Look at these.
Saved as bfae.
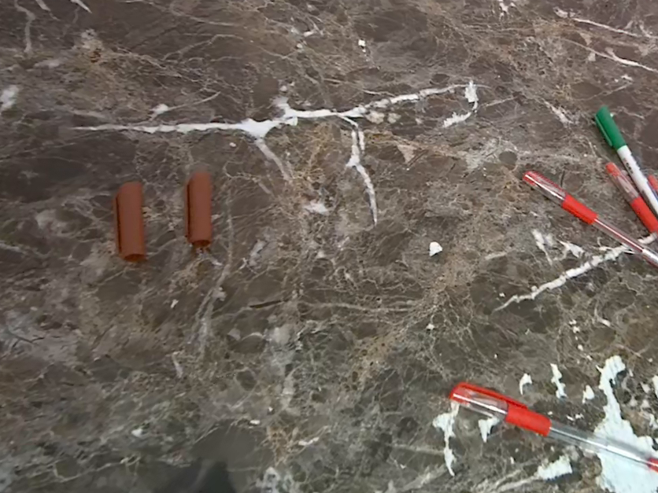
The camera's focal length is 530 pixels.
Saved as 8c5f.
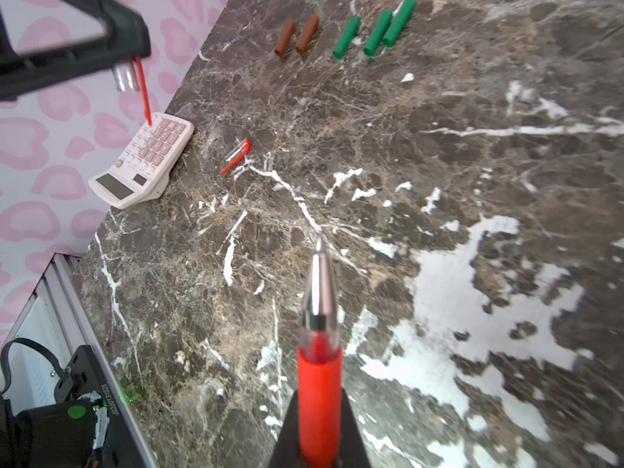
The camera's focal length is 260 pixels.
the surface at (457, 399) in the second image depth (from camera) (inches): 6.4
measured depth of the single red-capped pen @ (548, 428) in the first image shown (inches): 12.4
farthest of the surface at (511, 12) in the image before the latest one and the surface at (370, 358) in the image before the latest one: surface at (511, 12) in the image before the latest one
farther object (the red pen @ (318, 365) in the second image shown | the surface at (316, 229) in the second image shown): surface at (316, 229) in the second image shown
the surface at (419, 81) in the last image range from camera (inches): 9.2
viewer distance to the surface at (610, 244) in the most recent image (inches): 5.9
